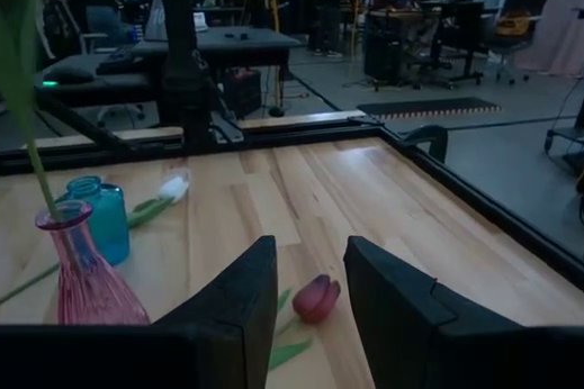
The separation between the fingertips and the dark red tulip at column 316, row 298 measures 234 millimeters.
